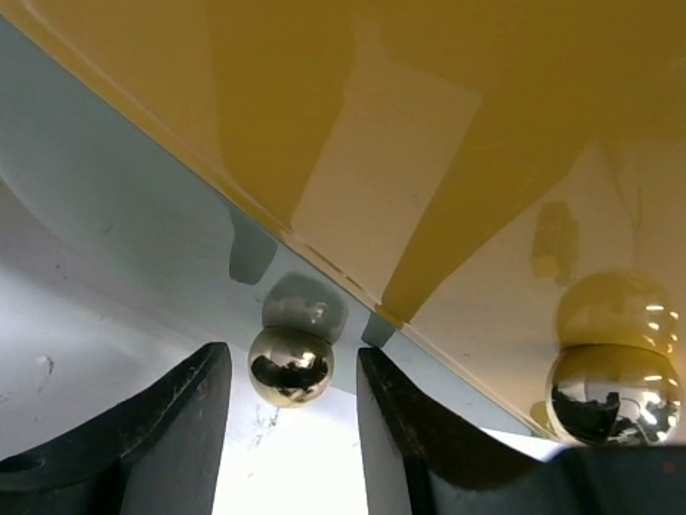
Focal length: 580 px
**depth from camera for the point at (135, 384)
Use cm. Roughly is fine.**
18 cm.

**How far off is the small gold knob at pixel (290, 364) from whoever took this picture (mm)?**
140 mm.

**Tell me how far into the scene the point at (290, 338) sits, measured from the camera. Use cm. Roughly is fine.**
14 cm.

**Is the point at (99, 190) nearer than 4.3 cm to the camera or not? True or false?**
False.

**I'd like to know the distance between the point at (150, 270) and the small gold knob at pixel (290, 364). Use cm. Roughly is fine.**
4 cm.

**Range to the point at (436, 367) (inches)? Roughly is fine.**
6 in.

